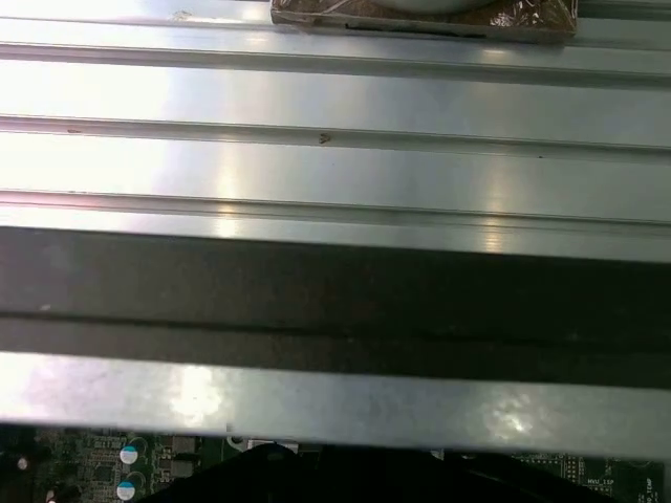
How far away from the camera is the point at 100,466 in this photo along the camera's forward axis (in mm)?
183

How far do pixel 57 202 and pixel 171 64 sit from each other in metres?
0.095

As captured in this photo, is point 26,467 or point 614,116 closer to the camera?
point 26,467

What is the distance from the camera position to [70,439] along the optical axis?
184 mm

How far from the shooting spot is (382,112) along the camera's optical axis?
0.219 metres

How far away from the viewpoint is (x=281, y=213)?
22.0 cm

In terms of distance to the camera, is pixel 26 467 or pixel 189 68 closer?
pixel 26 467

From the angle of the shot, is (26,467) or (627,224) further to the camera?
(627,224)

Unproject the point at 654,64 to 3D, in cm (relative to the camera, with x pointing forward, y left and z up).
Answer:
(22.1, -17.3, 10.3)

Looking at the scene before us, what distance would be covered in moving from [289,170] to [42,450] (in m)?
0.172

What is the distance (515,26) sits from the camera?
213mm

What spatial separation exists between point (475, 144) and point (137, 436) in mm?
218

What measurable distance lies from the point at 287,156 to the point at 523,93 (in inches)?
5.11

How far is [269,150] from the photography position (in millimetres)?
219

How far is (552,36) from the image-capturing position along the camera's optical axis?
216mm

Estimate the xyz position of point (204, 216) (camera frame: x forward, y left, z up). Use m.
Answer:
(0.219, 0.067, 0.021)

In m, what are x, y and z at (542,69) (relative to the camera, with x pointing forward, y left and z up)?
(0.220, -0.112, 0.100)

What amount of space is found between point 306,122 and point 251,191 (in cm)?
4.7

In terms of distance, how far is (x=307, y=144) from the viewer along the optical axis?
22.3 cm

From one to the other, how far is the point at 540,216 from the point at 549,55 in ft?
0.287

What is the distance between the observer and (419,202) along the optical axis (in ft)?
0.714
